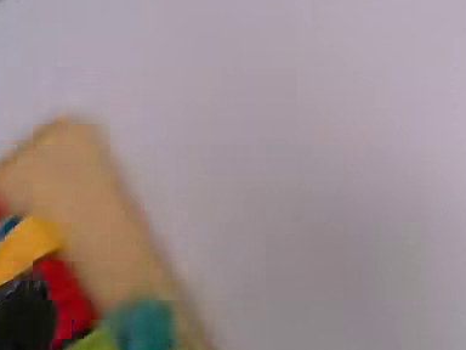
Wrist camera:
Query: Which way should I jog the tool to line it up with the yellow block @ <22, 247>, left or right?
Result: I'd say left.
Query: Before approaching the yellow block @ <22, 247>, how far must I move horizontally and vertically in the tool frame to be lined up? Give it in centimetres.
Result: Shift 18.4 cm left and 15.3 cm down.
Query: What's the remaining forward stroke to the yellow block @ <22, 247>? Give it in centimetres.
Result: 19.7 cm or so.
